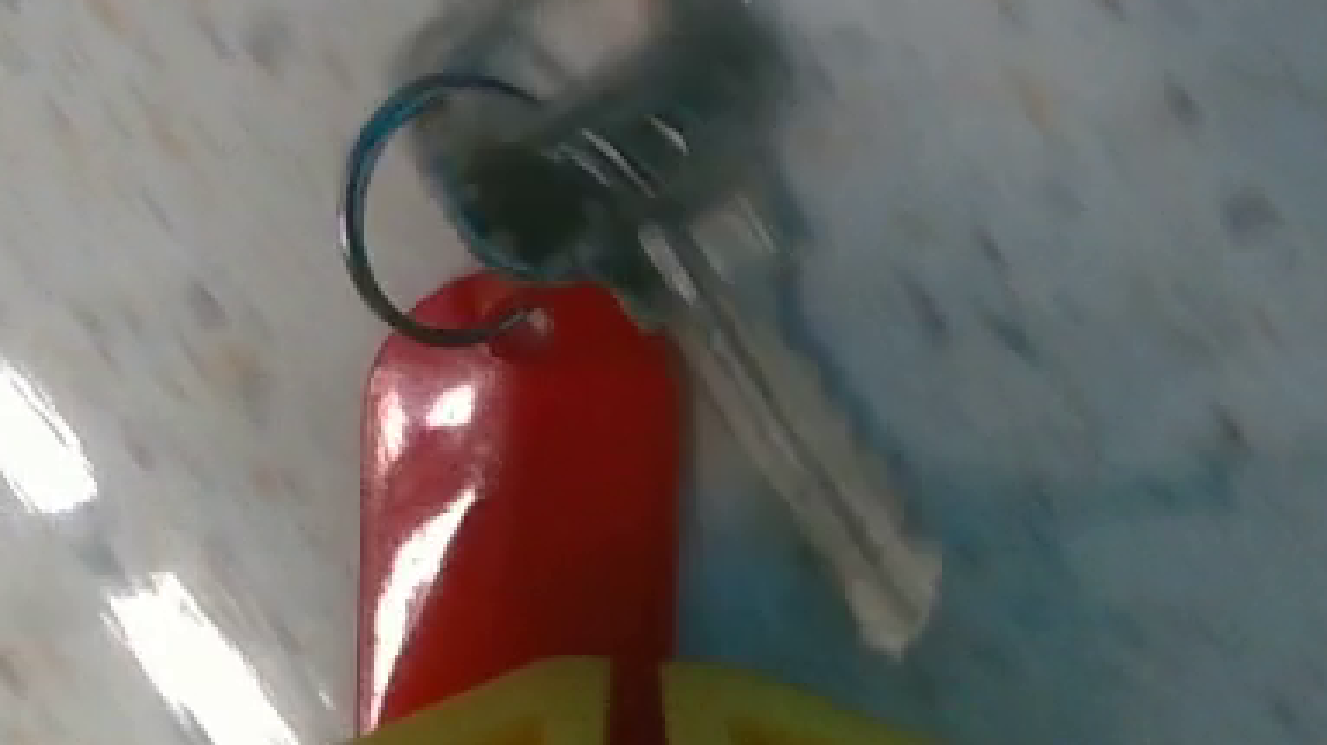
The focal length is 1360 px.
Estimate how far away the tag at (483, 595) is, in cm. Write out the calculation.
Real size ≈ 2.1 cm
Opposite edges: (362, 588), (673, 607)
Apparent size = √((673 − 362)² + (607 − 588)²) = 312 px
Depth = focal length × real size ÷ apparent size = 1360 × 2.1 ÷ 312 = 9.2 cm
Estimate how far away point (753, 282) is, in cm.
9.4
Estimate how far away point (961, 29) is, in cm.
9.2
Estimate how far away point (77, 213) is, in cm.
9.7
